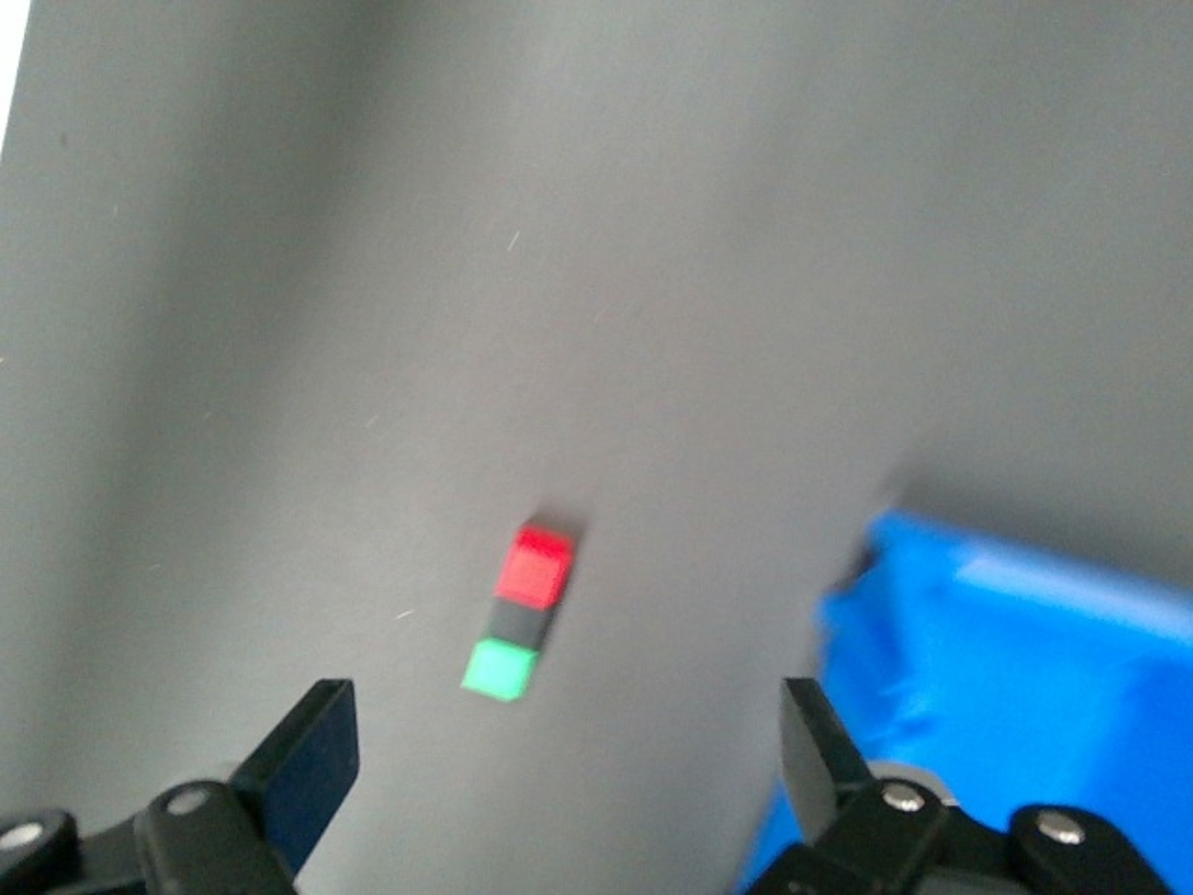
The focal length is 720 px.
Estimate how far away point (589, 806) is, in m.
0.53
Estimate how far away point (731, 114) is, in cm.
43.3
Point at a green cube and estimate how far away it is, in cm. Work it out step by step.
Position in the image: (498, 666)
Edge pixels: (469, 659), (528, 678)
Apparent size = √((528 − 469)² + (678 − 659)²) = 62 px
Physical size ≈ 4.2 cm
Distance = focal length × physical size ÷ apparent size = 720 × 4.2 ÷ 62 = 48.8 cm
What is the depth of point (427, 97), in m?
0.43
